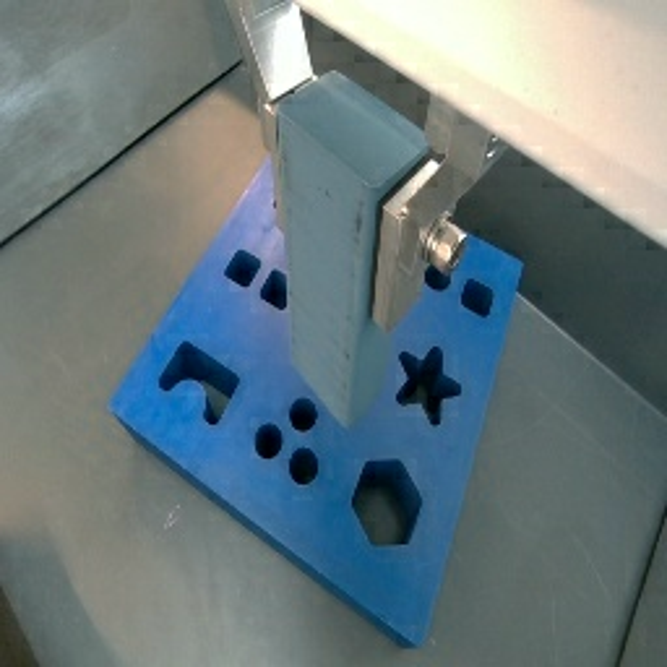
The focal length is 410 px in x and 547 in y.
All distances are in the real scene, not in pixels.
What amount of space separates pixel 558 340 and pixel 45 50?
527mm

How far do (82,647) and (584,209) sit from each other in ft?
1.419

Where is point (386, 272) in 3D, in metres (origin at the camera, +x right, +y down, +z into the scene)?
(0.018, -0.014, 0.120)

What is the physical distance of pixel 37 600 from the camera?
27.4cm

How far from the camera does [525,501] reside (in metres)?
0.303

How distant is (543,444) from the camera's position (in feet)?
1.051

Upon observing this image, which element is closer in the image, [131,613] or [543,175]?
[131,613]

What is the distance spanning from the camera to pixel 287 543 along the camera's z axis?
0.795ft

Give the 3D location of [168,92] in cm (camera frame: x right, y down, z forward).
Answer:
(-17.9, -20.5, 45.8)

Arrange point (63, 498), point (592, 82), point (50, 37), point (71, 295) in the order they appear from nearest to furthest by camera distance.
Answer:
point (592, 82)
point (63, 498)
point (71, 295)
point (50, 37)

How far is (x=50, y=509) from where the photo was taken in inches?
11.67

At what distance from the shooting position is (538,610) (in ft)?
0.902

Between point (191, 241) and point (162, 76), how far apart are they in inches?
6.66

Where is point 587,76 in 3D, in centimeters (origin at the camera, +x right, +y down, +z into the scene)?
(4.2, -3.1, 6.4)

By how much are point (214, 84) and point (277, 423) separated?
1.183 feet

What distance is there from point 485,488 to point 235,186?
1.045 feet

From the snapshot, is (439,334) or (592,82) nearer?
(592,82)

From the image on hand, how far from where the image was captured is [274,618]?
0.271 m

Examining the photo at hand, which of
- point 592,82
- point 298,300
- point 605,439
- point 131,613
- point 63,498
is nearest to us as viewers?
point 592,82

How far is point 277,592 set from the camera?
0.278 metres

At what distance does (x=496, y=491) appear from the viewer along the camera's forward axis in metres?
0.306

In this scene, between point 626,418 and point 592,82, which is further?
point 626,418

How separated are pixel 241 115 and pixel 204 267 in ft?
0.679
